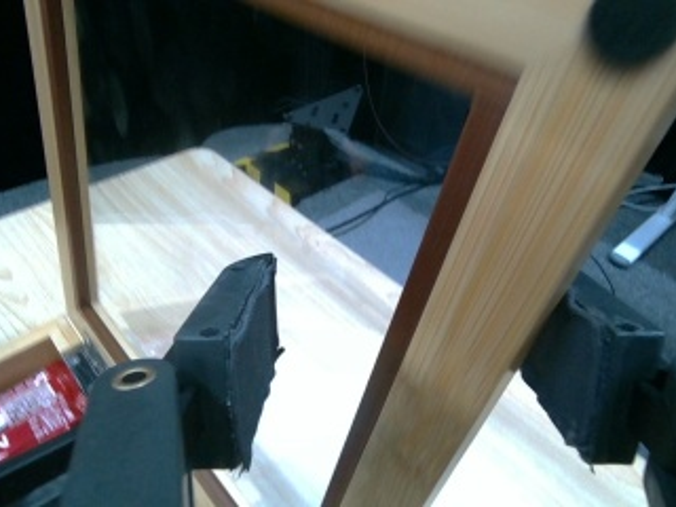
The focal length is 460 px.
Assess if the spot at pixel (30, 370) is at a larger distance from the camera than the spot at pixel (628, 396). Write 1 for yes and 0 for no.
1

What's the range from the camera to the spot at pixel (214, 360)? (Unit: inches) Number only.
3

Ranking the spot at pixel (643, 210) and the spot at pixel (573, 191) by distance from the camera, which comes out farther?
spot at pixel (643, 210)

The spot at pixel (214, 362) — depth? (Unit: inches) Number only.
3

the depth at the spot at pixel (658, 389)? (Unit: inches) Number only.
3

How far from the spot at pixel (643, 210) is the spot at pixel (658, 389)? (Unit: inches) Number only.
74

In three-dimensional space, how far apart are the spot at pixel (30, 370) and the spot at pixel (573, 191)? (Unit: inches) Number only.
12

